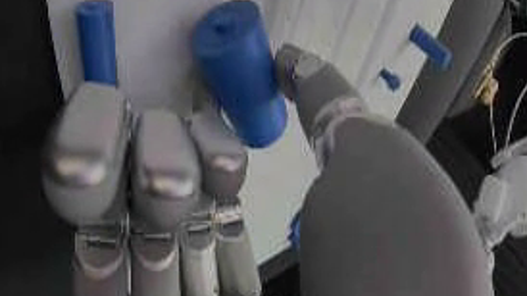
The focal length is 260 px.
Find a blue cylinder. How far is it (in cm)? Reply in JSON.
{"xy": [231, 50], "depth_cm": 10.5}
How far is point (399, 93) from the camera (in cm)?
30.6
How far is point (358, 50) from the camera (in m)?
0.200
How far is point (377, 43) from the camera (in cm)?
20.3
